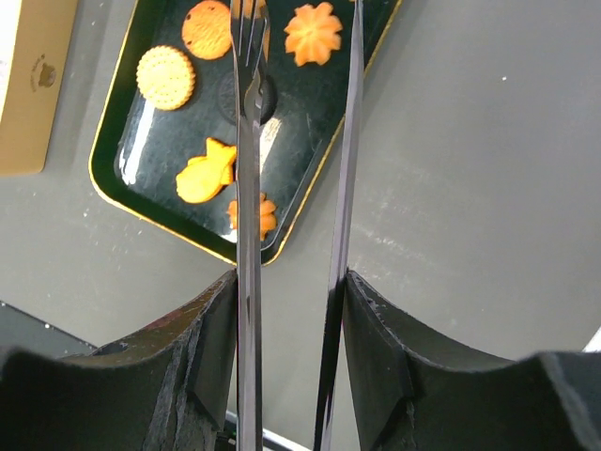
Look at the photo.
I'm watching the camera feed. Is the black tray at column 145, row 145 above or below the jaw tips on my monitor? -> above
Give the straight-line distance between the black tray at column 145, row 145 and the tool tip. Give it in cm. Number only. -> 23.7
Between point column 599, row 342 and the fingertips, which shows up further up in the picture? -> the fingertips
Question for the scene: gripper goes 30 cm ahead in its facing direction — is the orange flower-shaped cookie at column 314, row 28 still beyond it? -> no
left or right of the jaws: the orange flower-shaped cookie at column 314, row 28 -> right
